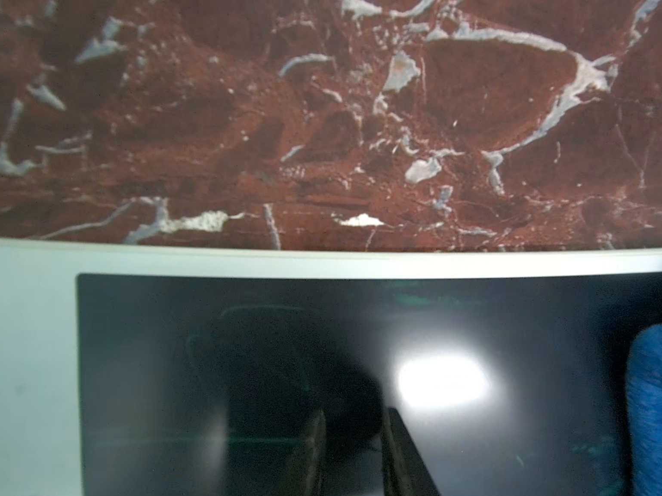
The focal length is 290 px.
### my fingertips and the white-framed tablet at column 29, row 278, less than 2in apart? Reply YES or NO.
NO

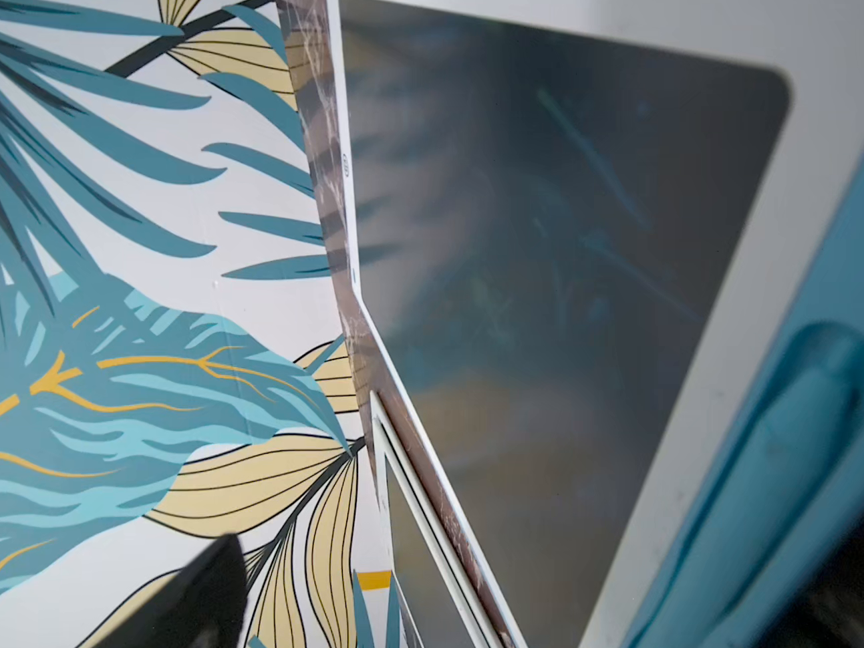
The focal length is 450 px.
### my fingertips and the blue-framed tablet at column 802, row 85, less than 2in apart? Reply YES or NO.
NO

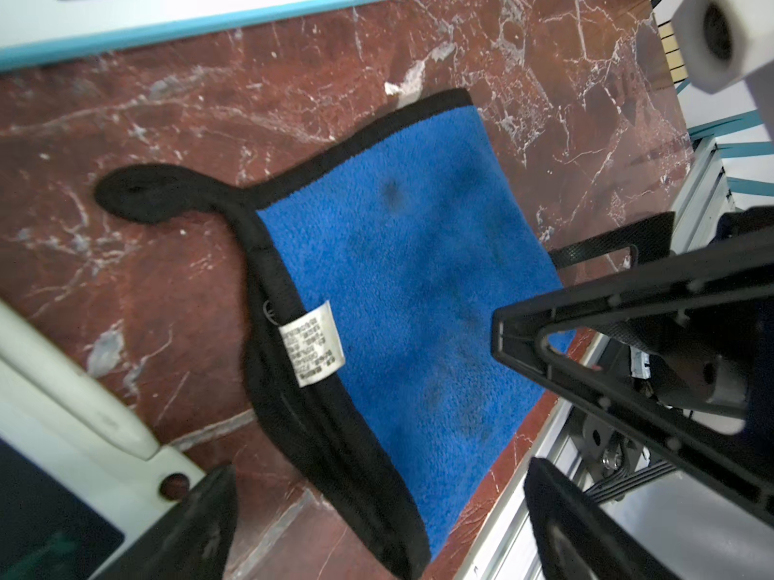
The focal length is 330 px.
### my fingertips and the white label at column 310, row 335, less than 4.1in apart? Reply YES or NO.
YES

